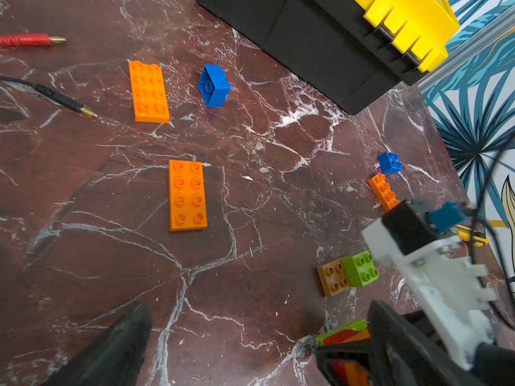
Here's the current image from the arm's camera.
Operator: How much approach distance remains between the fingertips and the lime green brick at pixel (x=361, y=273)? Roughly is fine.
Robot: 5in
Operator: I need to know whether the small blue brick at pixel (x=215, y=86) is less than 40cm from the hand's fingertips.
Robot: Yes
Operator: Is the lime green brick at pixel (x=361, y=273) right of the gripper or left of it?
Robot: Right
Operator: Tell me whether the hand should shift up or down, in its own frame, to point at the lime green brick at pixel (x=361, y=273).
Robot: Down
